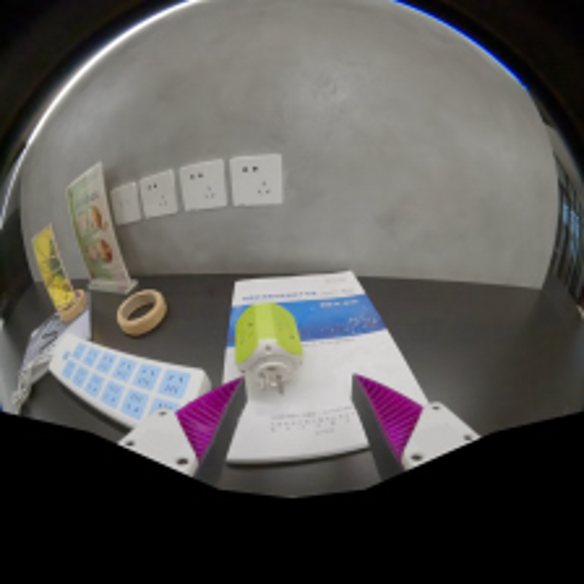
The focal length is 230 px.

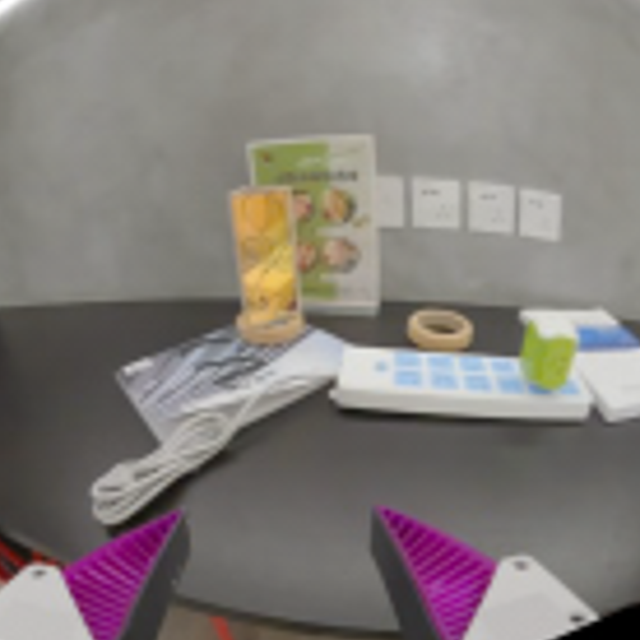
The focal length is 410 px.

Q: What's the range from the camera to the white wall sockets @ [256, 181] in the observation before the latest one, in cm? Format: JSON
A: {"result_cm": 34.8}
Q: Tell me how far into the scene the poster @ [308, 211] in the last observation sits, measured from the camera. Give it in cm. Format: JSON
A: {"result_cm": 67.2}
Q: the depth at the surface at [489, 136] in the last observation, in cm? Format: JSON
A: {"result_cm": 61.4}
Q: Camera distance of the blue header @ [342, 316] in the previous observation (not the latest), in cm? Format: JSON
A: {"result_cm": 31.7}
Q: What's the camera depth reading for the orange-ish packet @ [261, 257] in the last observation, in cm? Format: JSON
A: {"result_cm": 56.0}
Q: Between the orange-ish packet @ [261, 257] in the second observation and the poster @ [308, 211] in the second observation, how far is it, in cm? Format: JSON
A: {"result_cm": 16.1}
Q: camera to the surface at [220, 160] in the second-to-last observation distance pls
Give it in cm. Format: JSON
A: {"result_cm": 32.8}
